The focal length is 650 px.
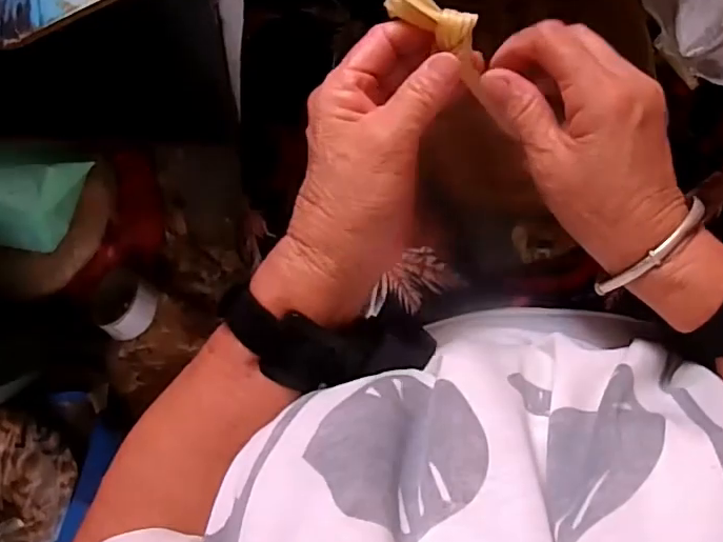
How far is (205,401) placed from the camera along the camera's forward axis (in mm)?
308

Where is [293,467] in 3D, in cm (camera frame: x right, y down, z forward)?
(-2.8, 7.6, 24.4)

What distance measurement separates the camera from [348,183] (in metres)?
0.293

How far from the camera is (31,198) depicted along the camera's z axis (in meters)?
0.635

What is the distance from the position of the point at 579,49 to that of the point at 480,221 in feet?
0.818

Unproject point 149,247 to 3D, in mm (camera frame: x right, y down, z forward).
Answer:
(-289, -28, 849)

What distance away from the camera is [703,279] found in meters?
0.271

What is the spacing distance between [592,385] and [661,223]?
3.19 inches

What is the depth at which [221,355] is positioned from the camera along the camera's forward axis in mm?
311

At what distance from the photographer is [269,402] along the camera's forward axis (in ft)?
0.997

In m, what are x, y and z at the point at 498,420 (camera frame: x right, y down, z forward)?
(0.052, 0.059, 0.244)

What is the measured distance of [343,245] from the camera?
0.297 meters

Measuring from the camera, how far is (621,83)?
26.9cm

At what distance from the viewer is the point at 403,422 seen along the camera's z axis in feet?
0.871

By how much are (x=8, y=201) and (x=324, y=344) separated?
19.07 inches
